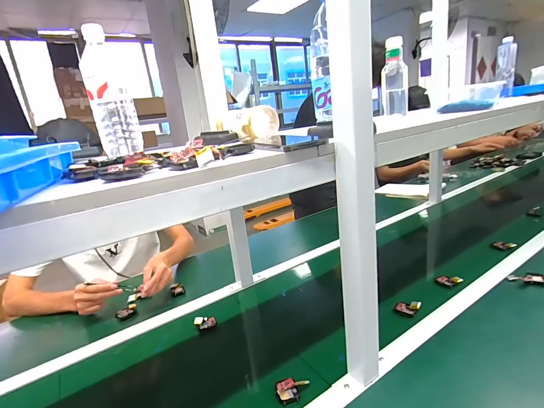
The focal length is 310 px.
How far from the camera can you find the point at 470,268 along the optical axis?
1.004 meters

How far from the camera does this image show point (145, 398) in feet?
3.545

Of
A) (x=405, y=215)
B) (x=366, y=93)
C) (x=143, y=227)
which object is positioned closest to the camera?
(x=143, y=227)

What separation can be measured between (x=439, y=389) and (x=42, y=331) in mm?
887

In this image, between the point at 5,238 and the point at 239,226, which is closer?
the point at 5,238

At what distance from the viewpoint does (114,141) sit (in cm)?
55.9

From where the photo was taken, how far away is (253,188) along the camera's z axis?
0.396m

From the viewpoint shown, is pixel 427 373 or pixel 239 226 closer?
pixel 427 373

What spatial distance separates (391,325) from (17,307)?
981 mm

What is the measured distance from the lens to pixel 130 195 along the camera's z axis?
31.7cm

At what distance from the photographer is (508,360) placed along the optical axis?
52.6 centimetres

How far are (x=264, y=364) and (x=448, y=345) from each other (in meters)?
0.539

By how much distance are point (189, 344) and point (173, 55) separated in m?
2.183

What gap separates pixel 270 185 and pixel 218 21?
231.3 centimetres

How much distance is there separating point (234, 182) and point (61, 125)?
70.1cm

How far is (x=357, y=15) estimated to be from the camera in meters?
0.385

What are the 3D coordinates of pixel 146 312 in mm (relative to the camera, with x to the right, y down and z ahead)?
(-336, 290, 837)

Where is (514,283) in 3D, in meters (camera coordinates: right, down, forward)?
(0.570, 0.187, 0.735)

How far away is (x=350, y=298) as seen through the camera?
19.87 inches

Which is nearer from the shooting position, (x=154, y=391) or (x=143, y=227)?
(x=143, y=227)

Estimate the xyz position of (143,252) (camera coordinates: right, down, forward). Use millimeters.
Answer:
(-458, 173, 1113)

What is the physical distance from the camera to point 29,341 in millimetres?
755

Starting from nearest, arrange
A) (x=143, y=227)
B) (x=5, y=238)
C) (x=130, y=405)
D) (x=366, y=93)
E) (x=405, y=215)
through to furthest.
(x=5, y=238)
(x=143, y=227)
(x=366, y=93)
(x=130, y=405)
(x=405, y=215)
